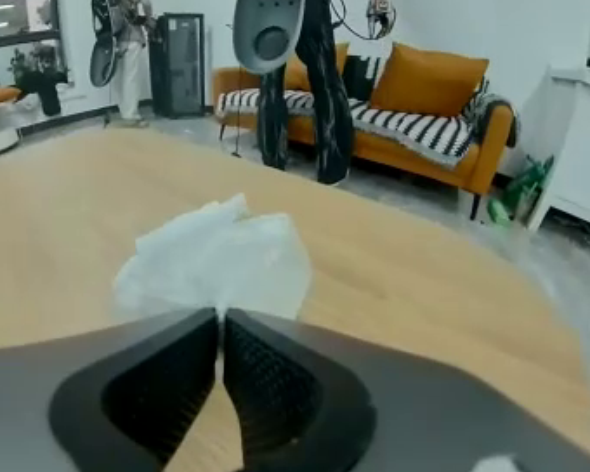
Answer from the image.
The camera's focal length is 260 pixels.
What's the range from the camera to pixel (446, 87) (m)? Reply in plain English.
About 1.21 m.

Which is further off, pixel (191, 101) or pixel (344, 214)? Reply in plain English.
Probably pixel (191, 101).

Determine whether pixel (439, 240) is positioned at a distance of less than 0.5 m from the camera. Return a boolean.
True

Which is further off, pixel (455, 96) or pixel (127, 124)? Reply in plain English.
That's pixel (127, 124).

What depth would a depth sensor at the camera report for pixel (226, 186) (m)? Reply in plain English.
Close to 0.32 m.

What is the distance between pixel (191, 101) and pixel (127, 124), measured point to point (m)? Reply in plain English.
About 0.68 m apart.

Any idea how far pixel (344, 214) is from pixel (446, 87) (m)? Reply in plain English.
My estimate is 1.39 m.

